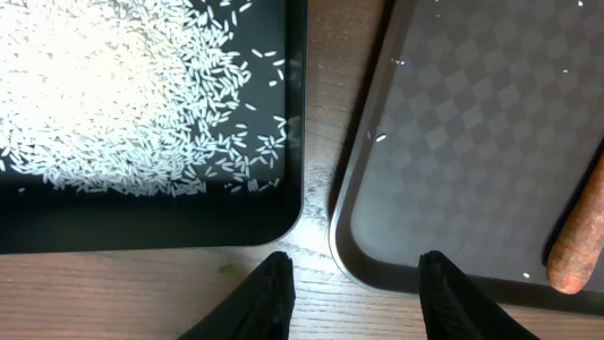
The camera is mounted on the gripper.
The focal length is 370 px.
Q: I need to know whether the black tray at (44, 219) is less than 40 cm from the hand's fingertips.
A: Yes
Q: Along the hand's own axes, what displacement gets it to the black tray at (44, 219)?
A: 16.2 cm left, 5.0 cm down, 8.3 cm forward
